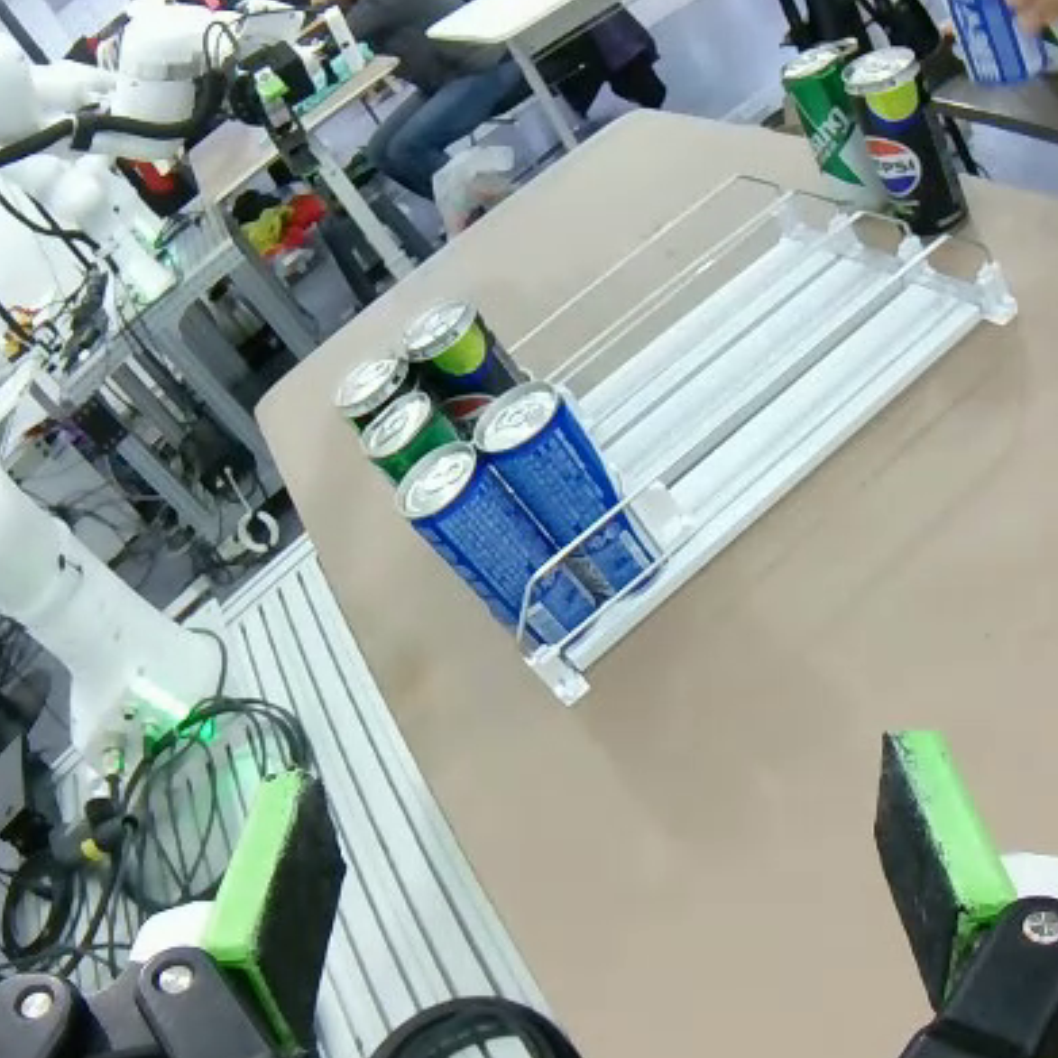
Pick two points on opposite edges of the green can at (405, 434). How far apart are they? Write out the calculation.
Real size ~ 4.7 cm
Opposite edges: (372, 457), (439, 411)
Apparent size = sqrt((439 - 372)**2 + (457 - 411)**2) = 81 px
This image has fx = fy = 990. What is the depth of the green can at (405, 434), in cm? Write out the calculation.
Distance = focal length * real size / apparent size = 990 * 4.7 / 81 = 57.4 cm
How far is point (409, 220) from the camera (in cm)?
332.3
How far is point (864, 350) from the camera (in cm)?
63.6
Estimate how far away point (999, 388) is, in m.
0.563
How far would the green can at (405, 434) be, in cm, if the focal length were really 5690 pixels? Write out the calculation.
Distance = focal length * real size / apparent size = 5690 * 4.7 / 81 = 330.2 cm
